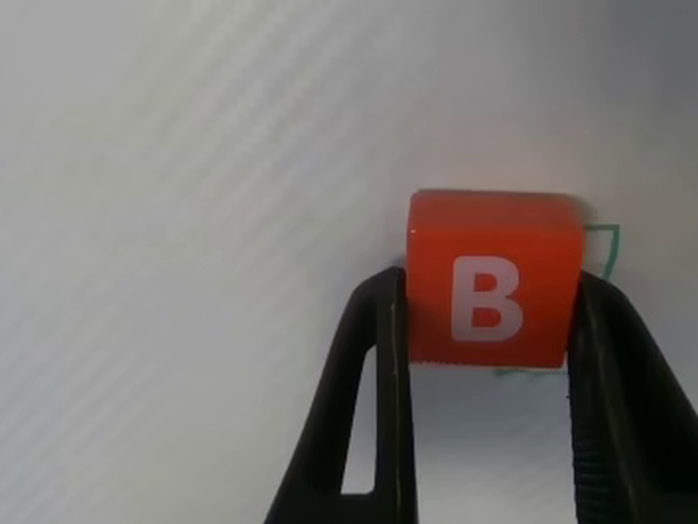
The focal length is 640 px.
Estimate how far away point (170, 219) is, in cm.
12.5
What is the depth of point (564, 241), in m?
0.11
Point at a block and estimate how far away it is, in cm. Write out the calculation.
Location: (493, 257)
Edges: (491, 365), (496, 191)
Span in the image = √((496 − 491)² + (365 − 191)²) = 174 px
True span ≈ 3.3 cm
Depth = focal length × true span / span in the image = 640 × 3.3 / 174 = 12.1 cm
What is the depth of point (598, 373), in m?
0.10
